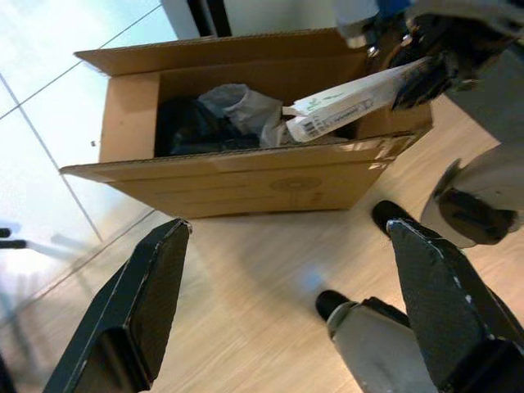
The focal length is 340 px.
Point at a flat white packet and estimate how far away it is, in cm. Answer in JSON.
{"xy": [347, 108], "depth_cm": 28.7}
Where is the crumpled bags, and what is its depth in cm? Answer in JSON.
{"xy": [237, 111], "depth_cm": 56.7}
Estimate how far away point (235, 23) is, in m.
0.50
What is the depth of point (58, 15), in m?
0.96
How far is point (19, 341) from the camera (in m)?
0.73
